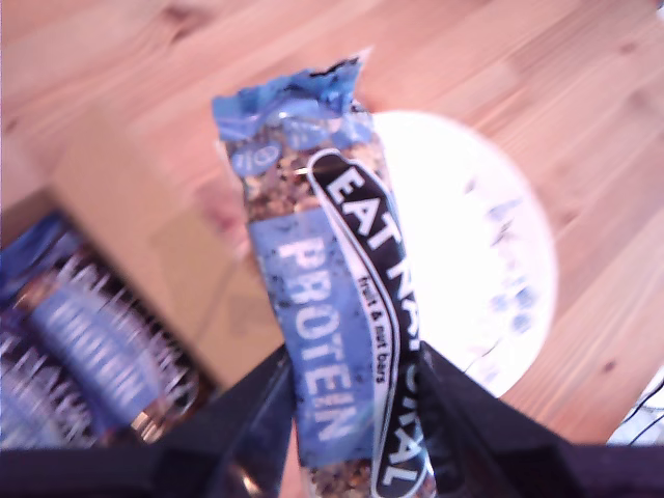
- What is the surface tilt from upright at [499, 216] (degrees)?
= 47
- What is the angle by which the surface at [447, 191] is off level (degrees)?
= 14
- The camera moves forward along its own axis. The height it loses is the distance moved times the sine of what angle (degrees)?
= 70
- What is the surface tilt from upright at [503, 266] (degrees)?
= 62
